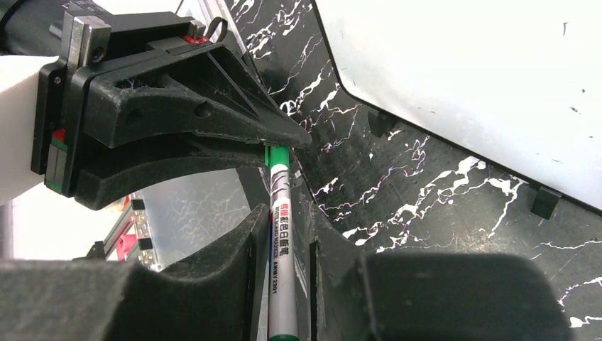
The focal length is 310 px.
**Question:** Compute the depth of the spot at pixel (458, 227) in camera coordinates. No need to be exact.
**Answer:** 0.29 m.

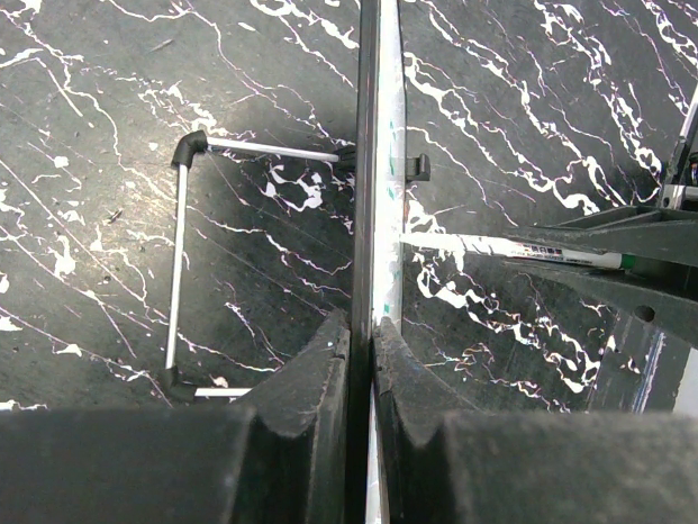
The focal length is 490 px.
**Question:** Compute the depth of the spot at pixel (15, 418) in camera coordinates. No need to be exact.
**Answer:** 0.03 m.

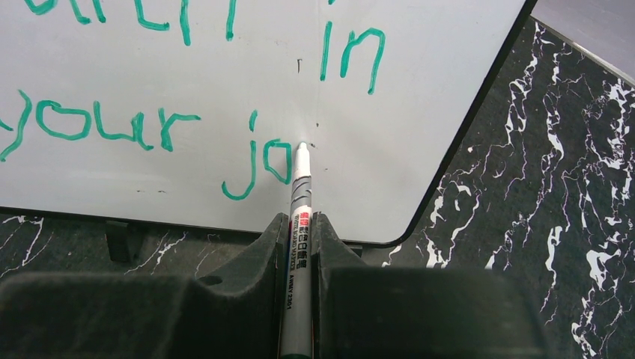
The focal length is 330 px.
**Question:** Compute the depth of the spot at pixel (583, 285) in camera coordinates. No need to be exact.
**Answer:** 0.32 m.

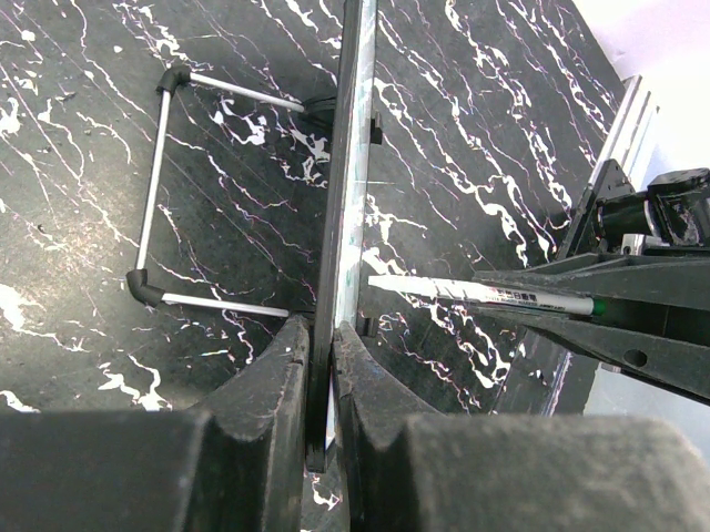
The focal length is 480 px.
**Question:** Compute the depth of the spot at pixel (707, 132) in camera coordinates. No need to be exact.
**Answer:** 0.75 m.

